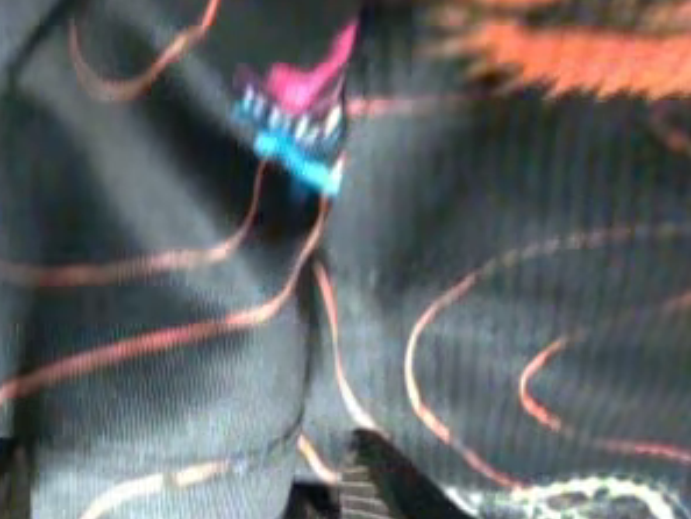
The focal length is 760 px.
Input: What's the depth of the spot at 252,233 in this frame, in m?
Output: Maybe 0.090 metres.
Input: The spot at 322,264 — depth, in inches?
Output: 4.0 inches from the camera.
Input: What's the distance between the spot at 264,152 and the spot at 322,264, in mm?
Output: 22 millimetres or so.
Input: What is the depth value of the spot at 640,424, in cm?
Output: It's roughly 12.7 centimetres from the lens.
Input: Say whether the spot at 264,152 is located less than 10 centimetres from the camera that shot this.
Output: yes
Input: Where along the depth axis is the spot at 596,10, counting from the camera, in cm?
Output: About 8.7 centimetres from the camera.
